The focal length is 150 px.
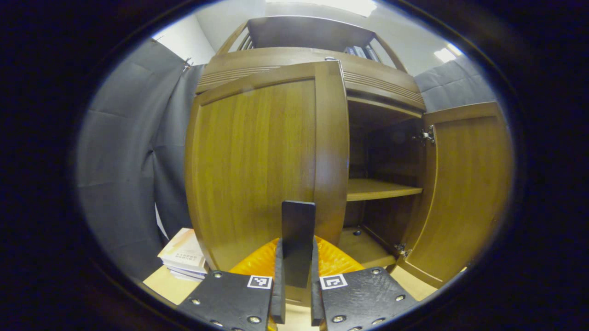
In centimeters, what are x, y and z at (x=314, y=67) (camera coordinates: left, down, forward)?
(-2.9, -15.5, 15.7)

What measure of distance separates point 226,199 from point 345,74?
38.0 centimetres

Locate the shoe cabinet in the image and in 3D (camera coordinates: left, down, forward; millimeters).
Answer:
[368, 87], at (-174, -211, 261)

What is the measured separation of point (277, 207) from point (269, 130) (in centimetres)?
11.4

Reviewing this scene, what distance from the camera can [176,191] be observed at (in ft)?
2.28

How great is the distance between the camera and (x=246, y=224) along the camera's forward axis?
19.7cm

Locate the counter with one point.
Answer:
(165, 288)

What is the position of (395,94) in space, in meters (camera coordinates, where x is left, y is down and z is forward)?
(-0.263, -0.214, 0.266)

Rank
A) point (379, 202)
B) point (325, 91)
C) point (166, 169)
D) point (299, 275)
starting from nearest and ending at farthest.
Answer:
point (299, 275) < point (325, 91) < point (379, 202) < point (166, 169)

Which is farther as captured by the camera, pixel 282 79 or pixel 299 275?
pixel 282 79

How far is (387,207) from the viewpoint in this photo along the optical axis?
0.46m

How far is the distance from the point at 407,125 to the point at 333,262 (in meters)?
0.48

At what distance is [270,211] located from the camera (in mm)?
187

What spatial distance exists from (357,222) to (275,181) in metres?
0.65

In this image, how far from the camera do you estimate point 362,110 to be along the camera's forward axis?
32.6 cm

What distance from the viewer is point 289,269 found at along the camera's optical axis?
11.5cm

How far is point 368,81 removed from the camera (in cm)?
26.4

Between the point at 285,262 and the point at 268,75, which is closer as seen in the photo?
the point at 285,262

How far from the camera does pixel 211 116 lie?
0.20m
